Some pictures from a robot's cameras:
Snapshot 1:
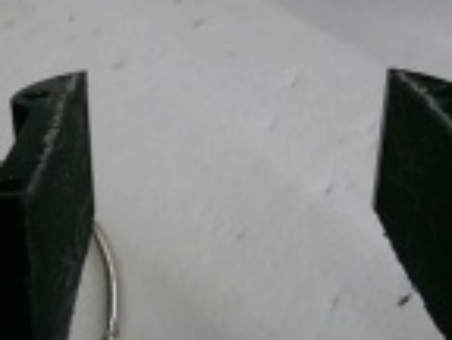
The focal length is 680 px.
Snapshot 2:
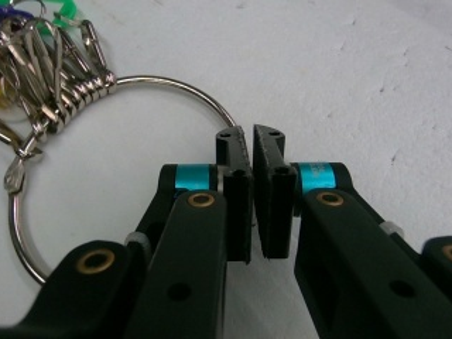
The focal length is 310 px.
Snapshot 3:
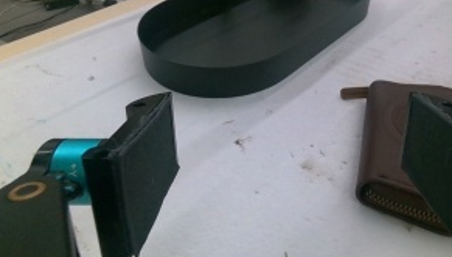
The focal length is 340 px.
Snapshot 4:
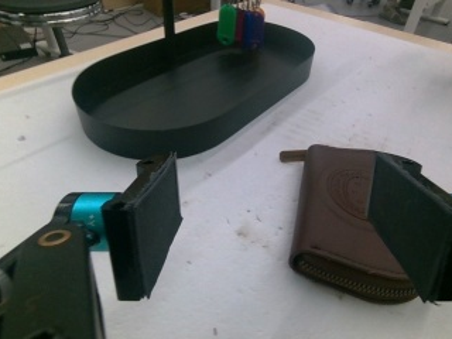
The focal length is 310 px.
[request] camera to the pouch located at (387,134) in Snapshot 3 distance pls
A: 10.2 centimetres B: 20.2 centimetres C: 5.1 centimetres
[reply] B
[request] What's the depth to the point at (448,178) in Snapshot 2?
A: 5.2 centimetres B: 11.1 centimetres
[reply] B
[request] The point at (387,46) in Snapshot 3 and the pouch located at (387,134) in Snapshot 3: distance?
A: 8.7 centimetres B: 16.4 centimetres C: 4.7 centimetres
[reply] B
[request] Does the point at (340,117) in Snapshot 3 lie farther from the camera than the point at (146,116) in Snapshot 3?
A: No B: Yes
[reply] B
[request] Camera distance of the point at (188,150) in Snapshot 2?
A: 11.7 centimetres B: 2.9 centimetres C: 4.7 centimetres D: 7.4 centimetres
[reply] A
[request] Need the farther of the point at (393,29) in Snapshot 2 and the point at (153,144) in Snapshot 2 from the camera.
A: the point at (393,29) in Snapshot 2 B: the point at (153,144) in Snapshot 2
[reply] A
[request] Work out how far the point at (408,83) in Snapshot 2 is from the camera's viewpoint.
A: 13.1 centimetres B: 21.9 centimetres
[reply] A
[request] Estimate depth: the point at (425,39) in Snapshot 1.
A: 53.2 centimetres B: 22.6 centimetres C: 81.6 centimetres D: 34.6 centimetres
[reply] B
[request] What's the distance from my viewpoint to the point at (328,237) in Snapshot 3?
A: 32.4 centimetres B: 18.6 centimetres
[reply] B
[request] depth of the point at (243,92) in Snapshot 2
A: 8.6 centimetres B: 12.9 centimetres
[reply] B
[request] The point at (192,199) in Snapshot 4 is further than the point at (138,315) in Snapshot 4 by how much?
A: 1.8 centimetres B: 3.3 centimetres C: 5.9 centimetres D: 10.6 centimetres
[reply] C
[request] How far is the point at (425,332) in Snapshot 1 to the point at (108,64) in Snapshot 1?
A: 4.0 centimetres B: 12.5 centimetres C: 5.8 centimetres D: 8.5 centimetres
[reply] B
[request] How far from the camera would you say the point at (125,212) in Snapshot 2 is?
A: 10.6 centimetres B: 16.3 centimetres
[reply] A
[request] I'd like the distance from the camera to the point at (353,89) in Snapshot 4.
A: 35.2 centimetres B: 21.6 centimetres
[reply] A
